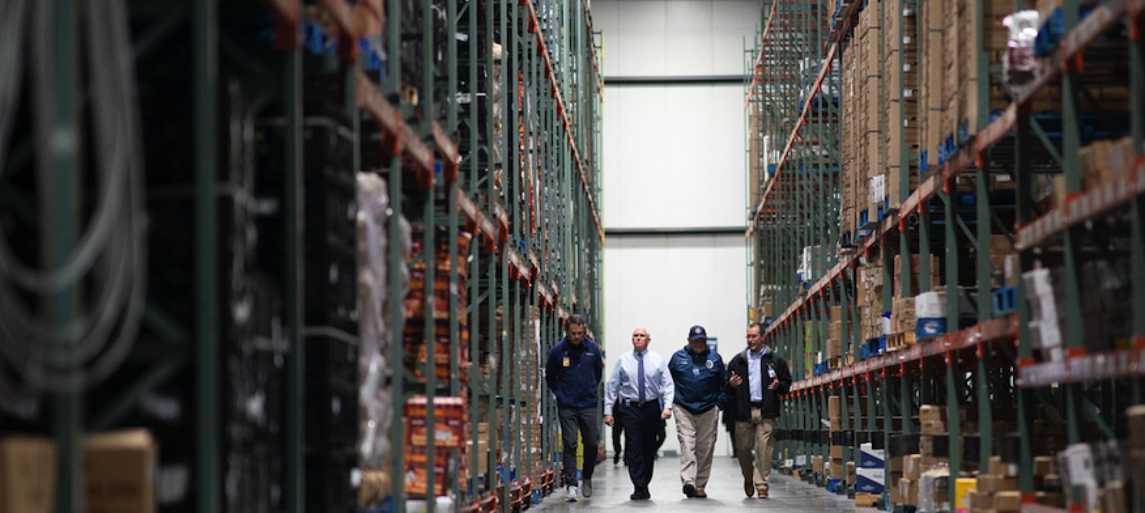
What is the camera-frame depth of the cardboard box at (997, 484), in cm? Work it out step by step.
Edge pixels: (977, 483), (1018, 483)
True size across the view ≈ 24.7 cm
Size in pixels = 1018 − 977 = 41 px
Focal length ≈ 2600 px
Distance from the camera = focal length × true size / size in pixels = 2600 × 24.7 / 41 = 1566.3 cm
